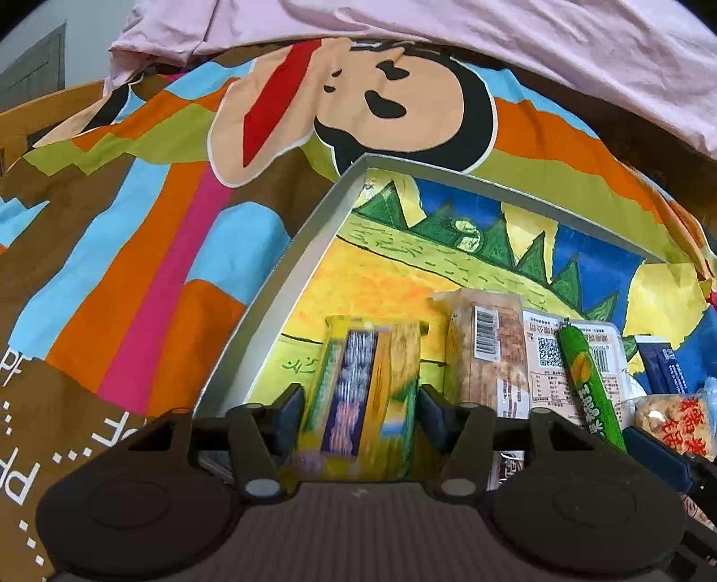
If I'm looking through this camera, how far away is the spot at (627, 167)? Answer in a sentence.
The photo places the spot at (627, 167) at a depth of 33.2 cm.

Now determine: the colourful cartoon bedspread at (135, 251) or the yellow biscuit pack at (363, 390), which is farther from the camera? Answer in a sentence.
Of the colourful cartoon bedspread at (135, 251) and the yellow biscuit pack at (363, 390), the one with the larger depth is the colourful cartoon bedspread.

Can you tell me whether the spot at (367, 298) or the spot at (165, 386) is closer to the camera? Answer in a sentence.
In the comparison between the spot at (367, 298) and the spot at (165, 386), the closer to the camera is the spot at (165, 386).

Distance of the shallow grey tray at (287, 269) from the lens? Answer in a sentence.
The shallow grey tray at (287, 269) is at a depth of 18.9 cm.

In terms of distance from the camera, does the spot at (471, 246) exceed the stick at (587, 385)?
yes

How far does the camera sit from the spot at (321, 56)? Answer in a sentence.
The depth of the spot at (321, 56) is 30.2 cm.

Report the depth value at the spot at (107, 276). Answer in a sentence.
The spot at (107, 276) sits 17.3 cm from the camera.

